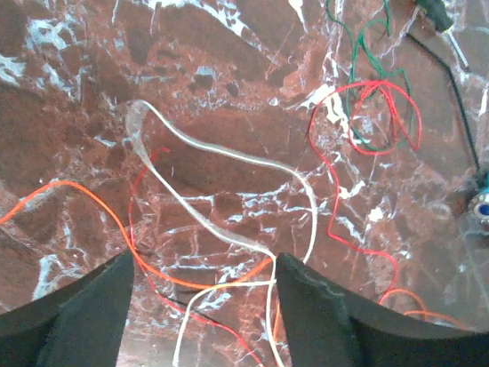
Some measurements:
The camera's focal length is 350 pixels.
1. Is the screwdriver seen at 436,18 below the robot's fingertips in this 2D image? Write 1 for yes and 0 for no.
0.
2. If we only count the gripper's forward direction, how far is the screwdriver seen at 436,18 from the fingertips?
Around 352 mm.
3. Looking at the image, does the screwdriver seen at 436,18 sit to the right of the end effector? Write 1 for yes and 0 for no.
1
